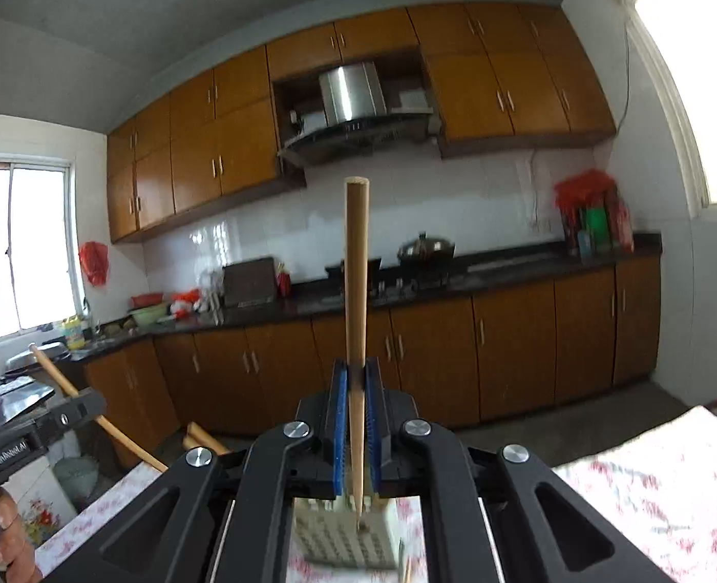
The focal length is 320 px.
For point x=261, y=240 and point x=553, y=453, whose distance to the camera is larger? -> point x=261, y=240
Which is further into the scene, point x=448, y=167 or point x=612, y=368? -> point x=448, y=167
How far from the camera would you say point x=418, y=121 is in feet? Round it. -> 5
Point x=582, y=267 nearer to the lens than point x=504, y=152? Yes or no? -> Yes
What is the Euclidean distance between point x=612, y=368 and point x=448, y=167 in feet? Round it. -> 5
